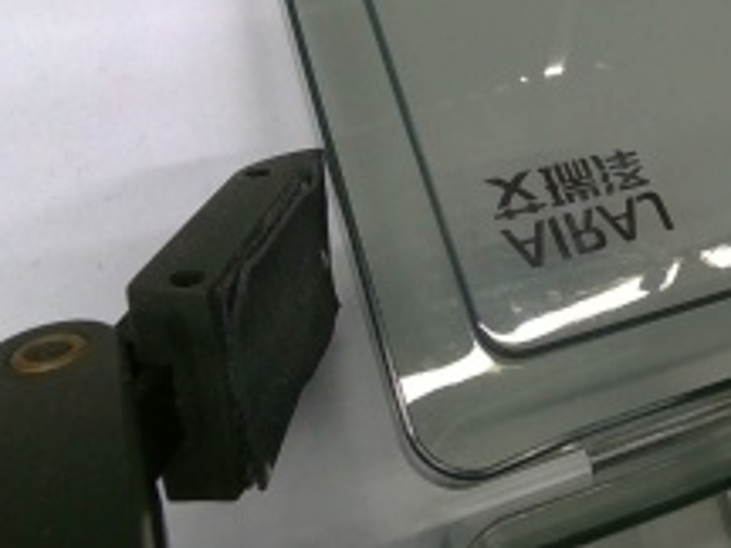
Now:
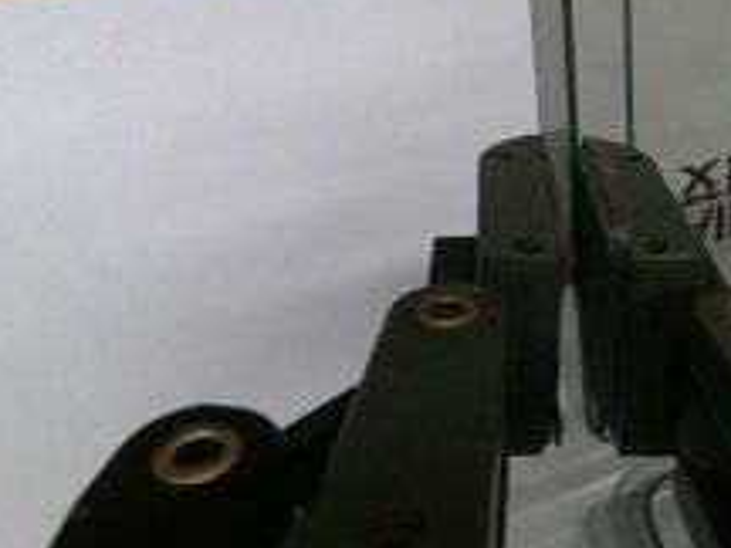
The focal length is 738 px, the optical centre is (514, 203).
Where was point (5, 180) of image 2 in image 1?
out of view
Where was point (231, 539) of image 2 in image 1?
on the gripper
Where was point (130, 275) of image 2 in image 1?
out of view
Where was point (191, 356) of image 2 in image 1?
out of view
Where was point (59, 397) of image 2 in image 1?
out of view
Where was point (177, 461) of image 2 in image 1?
on the gripper
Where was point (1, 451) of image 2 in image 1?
out of view
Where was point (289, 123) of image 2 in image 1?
out of view
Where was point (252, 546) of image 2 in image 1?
on the gripper
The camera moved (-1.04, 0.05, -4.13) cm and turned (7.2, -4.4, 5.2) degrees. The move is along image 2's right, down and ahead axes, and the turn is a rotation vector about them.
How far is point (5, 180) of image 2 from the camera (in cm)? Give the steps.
Same point in image 1: out of view, so can't triangulate
Depth ~ 15.4 cm
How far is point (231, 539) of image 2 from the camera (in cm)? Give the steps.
Same point in image 1: it moves with the camera, so can't triangulate
Depth ~ 5.3 cm
